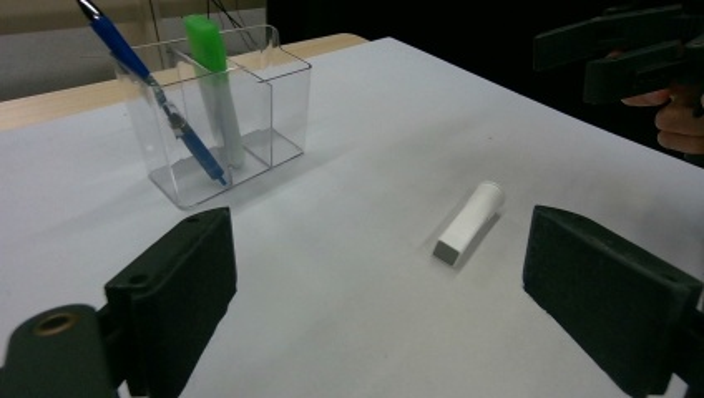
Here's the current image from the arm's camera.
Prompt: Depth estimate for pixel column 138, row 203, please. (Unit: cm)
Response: 27.0

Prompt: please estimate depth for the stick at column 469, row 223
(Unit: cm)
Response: 27.4

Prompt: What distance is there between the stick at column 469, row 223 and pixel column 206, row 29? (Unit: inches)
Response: 8.9

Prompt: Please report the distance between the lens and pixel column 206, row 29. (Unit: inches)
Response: 9.0

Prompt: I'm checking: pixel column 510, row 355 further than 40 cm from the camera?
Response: No.

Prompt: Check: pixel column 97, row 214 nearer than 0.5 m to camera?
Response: Yes.

